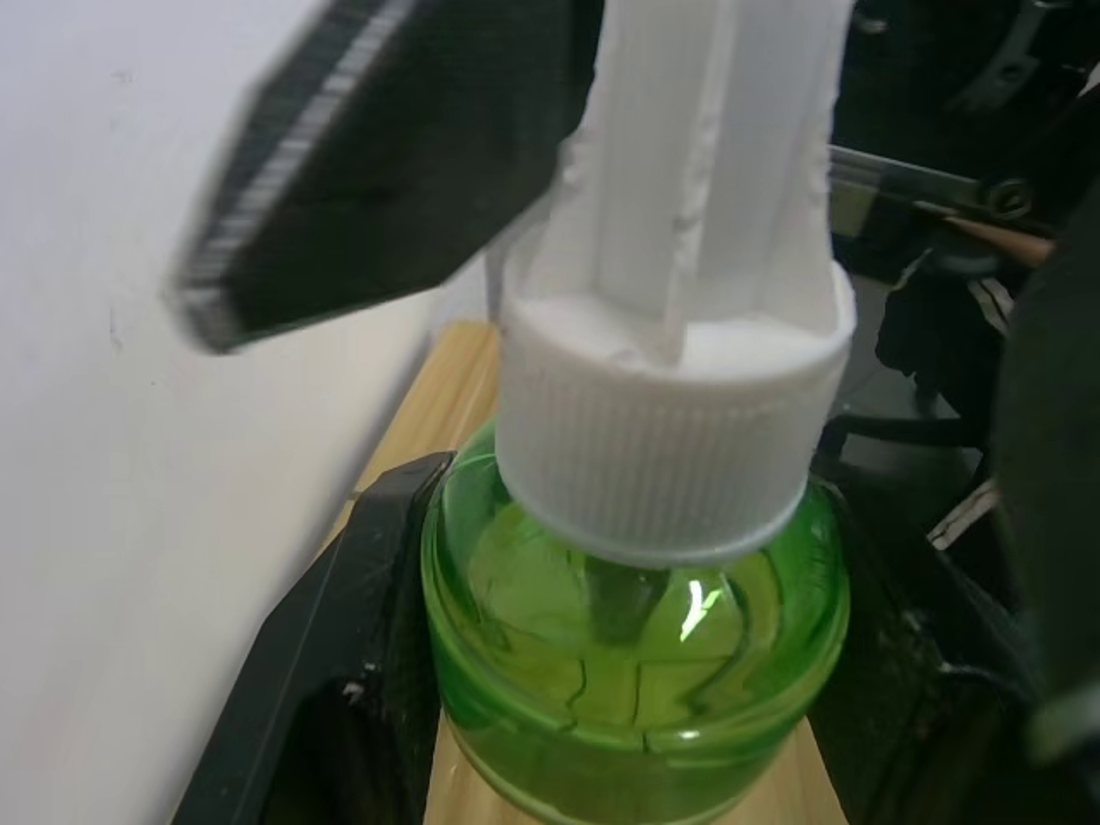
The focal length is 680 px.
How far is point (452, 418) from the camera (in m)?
0.471
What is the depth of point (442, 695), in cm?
7.2
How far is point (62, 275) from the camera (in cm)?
24.7
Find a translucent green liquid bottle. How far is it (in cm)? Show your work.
Location: (593, 722)
Edge pixels: (429, 607), (824, 681)
Span in the image = sqrt((824 - 429)**2 + (681 - 607)**2) = 402 px
Physical span ~ 3.9 cm
Depth = focal length * physical span / span in the image = 680 * 3.9 / 402 = 6.6 cm
